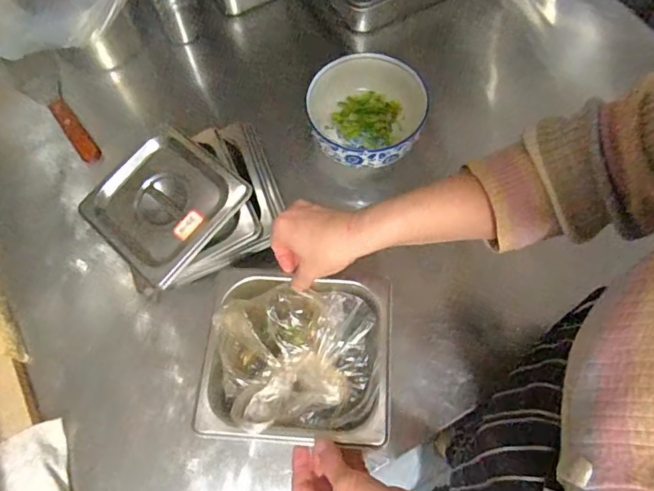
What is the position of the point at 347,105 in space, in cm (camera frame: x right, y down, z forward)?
(2.7, -18.7, 67.6)

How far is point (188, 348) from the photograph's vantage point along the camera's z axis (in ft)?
1.845

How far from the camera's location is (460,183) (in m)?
0.386

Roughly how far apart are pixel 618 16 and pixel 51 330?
89.6 cm

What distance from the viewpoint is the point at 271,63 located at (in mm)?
835

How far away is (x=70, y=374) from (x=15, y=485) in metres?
0.114

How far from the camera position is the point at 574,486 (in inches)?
10.49

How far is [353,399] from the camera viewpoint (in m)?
0.457

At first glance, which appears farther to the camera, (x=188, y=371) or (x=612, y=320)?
(x=188, y=371)

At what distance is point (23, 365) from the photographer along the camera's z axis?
55.8 centimetres

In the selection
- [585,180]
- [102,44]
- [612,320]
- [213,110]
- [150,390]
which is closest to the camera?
[612,320]

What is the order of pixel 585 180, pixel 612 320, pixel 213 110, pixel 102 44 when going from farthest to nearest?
1. pixel 213 110
2. pixel 102 44
3. pixel 585 180
4. pixel 612 320

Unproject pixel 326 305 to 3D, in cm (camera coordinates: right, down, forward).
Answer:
(0.0, 5.9, 49.8)

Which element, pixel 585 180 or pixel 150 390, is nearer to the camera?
pixel 585 180

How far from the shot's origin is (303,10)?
769mm

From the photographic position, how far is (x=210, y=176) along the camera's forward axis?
0.610 metres

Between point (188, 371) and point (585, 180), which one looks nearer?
point (585, 180)

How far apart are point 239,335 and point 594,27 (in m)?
0.714

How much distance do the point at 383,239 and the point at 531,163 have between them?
123 millimetres

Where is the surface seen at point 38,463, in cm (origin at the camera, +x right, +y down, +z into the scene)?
(-29.1, 22.0, 51.0)

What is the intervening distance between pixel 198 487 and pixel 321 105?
0.495 meters

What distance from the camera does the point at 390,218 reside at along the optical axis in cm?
40.0

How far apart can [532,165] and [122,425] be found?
0.468m
